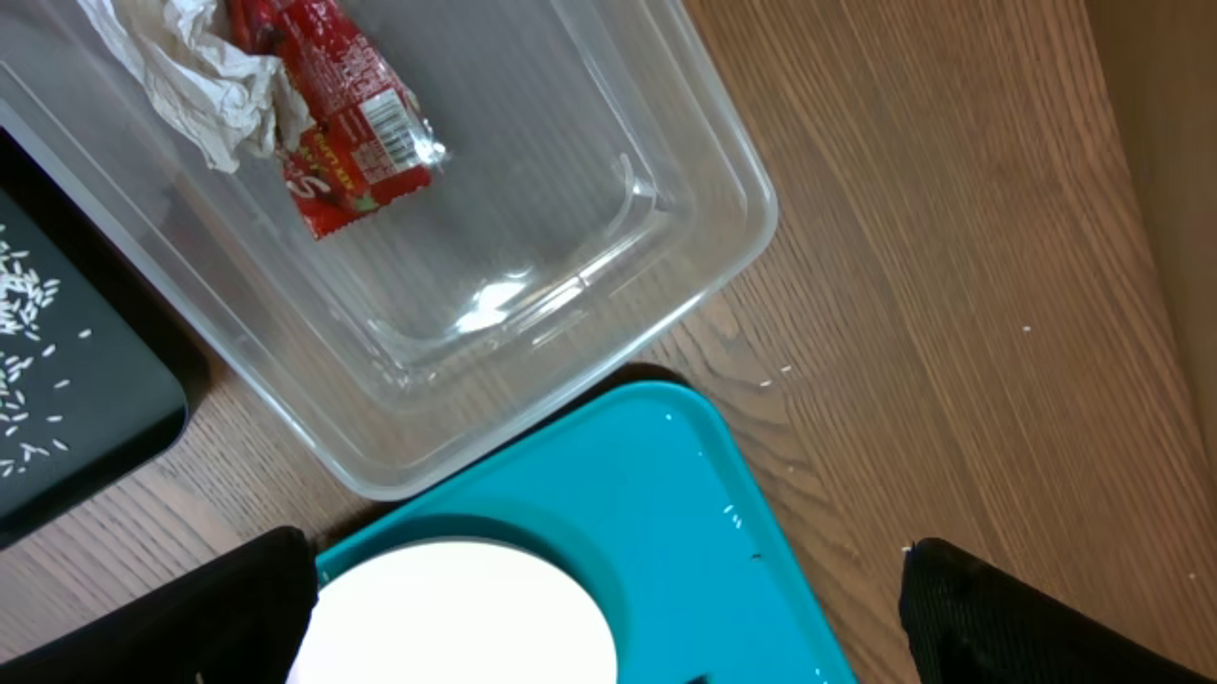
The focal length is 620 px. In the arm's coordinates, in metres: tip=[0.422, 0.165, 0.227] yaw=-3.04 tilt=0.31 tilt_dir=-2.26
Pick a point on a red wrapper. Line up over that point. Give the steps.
Red wrapper: pixel (366, 158)
Where the gripper would land: (509, 303)
Error right in the image ≈ -0.060 m
Error up in the image ≈ 0.068 m
Image right, in the arm's axes = (cos(yaw), sin(yaw)) = (cos(-3.04), sin(-3.04)) = (-0.995, -0.101)
Image up, in the arm's axes = (-sin(yaw), cos(yaw)) = (0.101, -0.995)
Move = error right × image right + error up × image up = -0.060 × (-0.995, -0.101) + 0.068 × (0.101, -0.995) = (0.067, -0.062) m
Goal = tip + move = (0.422, 0.165) + (0.067, -0.062) = (0.489, 0.103) m
Length of the move = √(0.067² + (-0.062)²) = 0.091 m
Lined up before the move (within 0.02 m)? 0.091 ≥ 0.02, so no
